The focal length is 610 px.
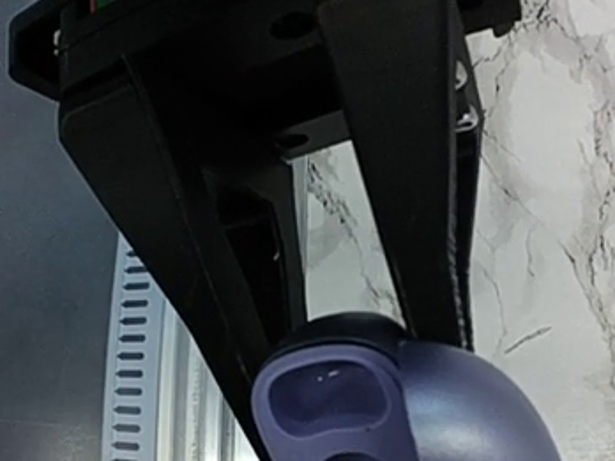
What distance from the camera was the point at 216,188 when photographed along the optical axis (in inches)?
4.61

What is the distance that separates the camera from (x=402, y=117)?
0.285 feet

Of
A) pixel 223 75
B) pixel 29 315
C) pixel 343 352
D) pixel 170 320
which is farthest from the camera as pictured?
pixel 29 315

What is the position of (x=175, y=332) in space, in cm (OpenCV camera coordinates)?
(-7.9, 6.0, 35.4)

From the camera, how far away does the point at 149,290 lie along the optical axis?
369 mm

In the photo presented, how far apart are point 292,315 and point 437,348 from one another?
5.7 centimetres

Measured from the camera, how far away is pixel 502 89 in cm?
35.7

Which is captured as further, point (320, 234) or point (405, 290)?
point (320, 234)

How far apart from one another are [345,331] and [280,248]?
0.151 ft

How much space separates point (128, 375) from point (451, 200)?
0.309m

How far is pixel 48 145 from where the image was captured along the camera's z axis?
434 mm

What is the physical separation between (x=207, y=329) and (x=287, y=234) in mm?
43

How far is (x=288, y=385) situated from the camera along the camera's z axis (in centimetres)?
9.2

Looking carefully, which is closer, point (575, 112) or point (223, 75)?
point (223, 75)

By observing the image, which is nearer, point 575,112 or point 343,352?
point 343,352

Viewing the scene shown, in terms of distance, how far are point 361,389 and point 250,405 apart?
0.022 m

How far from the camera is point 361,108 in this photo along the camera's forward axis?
88 mm

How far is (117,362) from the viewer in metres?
0.358

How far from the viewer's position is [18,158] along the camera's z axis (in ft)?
1.437

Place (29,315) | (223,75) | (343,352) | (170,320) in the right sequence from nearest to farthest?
(343,352) < (223,75) < (170,320) < (29,315)

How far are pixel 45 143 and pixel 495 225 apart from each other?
12.97 inches

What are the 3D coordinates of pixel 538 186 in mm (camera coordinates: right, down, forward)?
(131, -27, 331)

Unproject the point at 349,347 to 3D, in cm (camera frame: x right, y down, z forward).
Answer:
(0.6, 1.7, 8.7)
